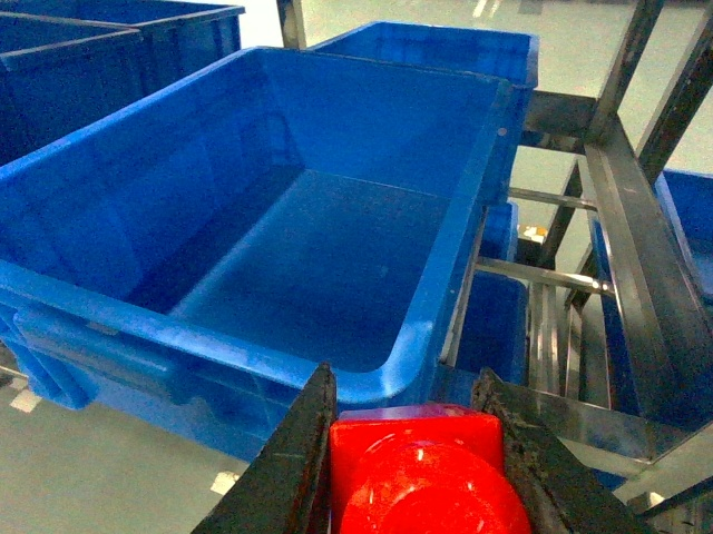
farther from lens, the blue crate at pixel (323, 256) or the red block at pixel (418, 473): blue crate
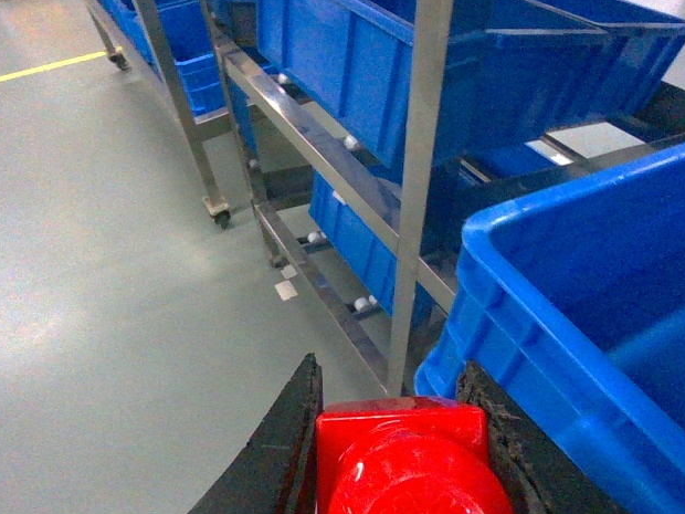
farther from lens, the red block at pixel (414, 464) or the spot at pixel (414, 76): spot at pixel (414, 76)
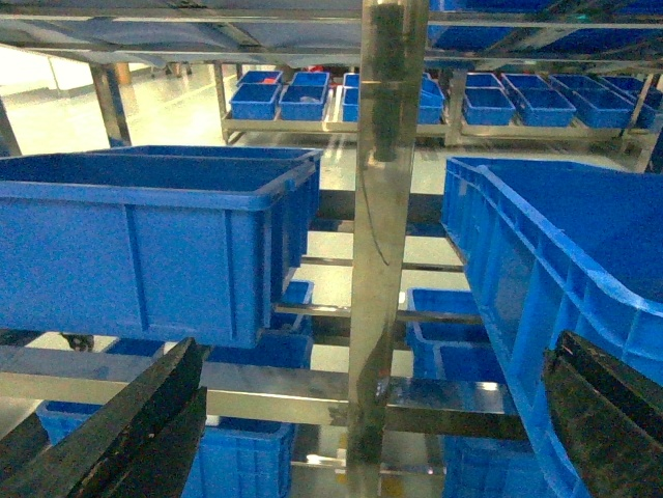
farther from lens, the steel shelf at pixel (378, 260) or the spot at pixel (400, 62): steel shelf at pixel (378, 260)
